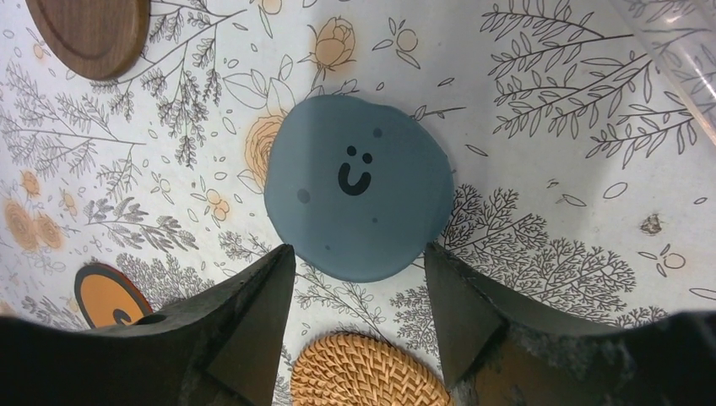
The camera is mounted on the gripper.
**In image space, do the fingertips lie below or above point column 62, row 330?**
In the photo, the fingertips are above point column 62, row 330.

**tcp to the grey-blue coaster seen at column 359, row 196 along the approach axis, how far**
Roughly 2.3 cm.

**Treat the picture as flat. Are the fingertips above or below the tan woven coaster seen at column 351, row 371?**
In the picture, the fingertips are above the tan woven coaster seen at column 351, row 371.

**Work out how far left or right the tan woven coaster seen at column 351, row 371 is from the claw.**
Should be 0.4 cm left.

